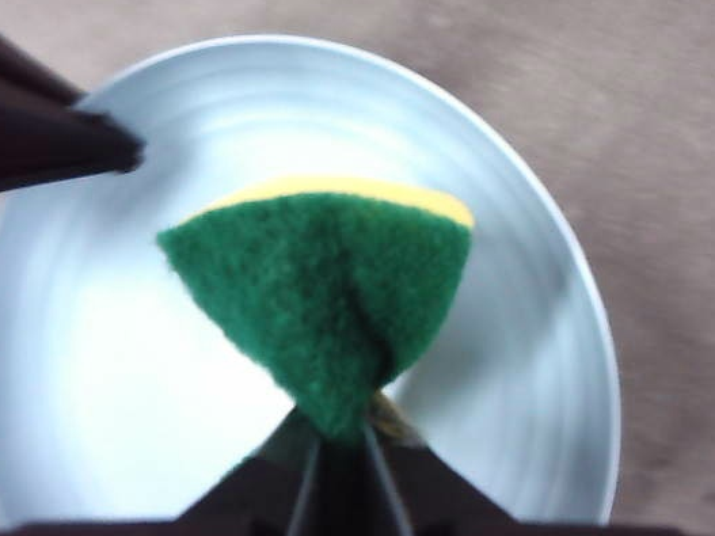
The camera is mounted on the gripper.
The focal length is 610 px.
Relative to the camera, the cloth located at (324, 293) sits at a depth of 10.8 cm.
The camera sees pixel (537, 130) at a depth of 34.2 cm.
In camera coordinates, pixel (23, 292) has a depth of 21.3 cm.
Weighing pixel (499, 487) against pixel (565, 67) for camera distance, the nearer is pixel (499, 487).
